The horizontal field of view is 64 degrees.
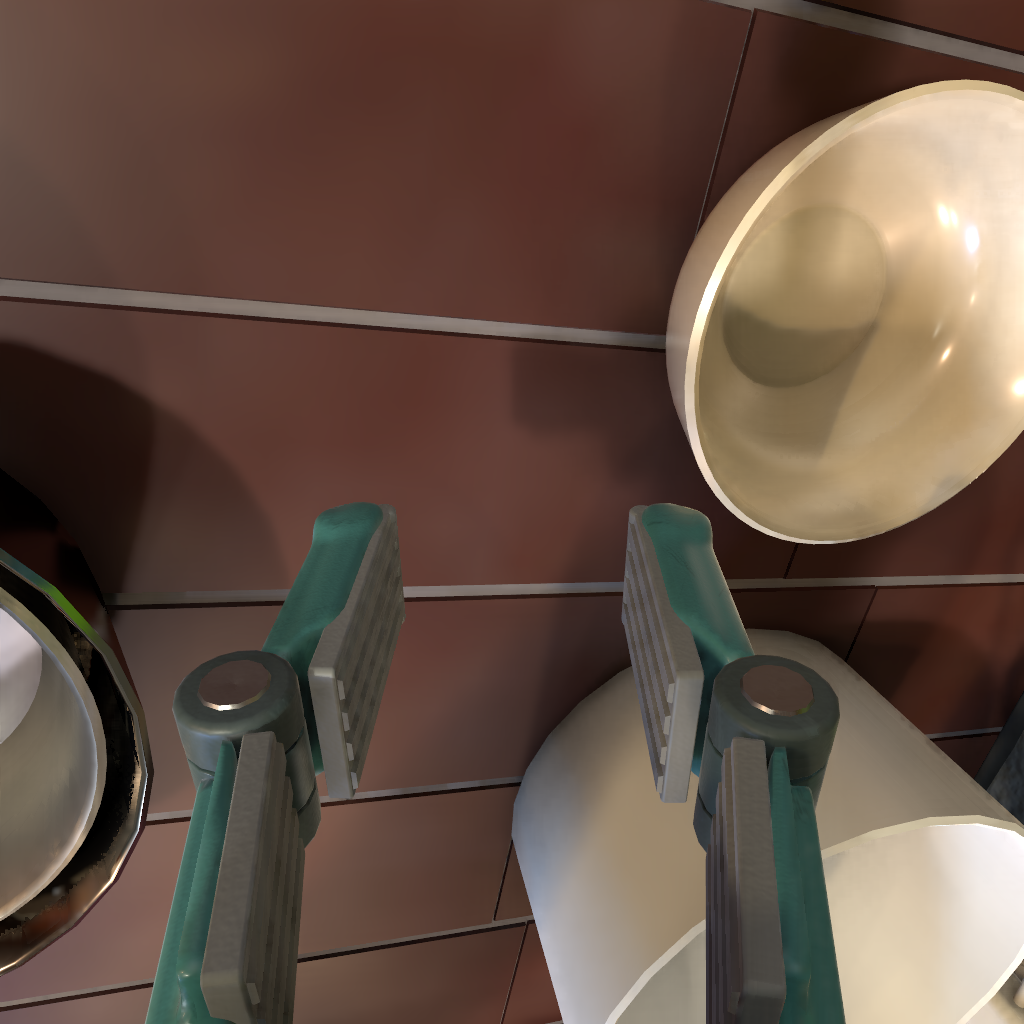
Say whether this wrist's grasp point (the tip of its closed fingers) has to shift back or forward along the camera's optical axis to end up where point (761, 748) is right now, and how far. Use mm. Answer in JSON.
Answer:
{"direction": "back", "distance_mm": 43}

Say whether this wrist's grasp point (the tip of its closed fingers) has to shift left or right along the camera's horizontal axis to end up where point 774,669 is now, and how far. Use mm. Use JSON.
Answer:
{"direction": "right", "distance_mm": 33}

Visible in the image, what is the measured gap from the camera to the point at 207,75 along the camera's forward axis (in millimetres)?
188

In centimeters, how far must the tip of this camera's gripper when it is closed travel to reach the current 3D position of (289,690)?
4.5

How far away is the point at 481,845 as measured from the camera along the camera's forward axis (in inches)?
13.64

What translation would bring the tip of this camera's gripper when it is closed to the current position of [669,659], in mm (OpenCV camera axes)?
(21, 3, -27)

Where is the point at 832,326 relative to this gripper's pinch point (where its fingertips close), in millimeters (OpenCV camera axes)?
(102, -75, 125)

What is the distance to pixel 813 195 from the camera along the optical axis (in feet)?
0.771

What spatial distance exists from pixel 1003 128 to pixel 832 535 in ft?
0.372

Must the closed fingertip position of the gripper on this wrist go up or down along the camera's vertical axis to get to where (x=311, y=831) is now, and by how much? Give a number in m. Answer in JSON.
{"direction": "down", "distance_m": 0.027}

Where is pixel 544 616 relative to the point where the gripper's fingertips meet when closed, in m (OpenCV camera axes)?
(0.012, 0.022, 0.159)

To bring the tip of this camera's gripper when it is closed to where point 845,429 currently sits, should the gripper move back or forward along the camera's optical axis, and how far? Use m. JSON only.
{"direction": "forward", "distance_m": 0.135}

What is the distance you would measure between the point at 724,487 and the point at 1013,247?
11.2 centimetres

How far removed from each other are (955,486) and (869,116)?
11.8 cm

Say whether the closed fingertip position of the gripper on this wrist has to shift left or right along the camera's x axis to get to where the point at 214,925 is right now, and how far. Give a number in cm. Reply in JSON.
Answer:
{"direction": "left", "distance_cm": 2.7}

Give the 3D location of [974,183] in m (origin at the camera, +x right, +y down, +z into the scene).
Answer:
(0.130, -0.092, 0.231)

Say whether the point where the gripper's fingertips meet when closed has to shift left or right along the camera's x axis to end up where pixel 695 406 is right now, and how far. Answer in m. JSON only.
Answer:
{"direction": "right", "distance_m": 0.047}

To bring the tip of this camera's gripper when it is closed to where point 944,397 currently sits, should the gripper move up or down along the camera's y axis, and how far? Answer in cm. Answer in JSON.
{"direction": "up", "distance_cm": 5.2}

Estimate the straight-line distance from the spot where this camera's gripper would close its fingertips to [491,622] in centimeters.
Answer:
15.6

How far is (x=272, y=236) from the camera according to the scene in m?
0.208
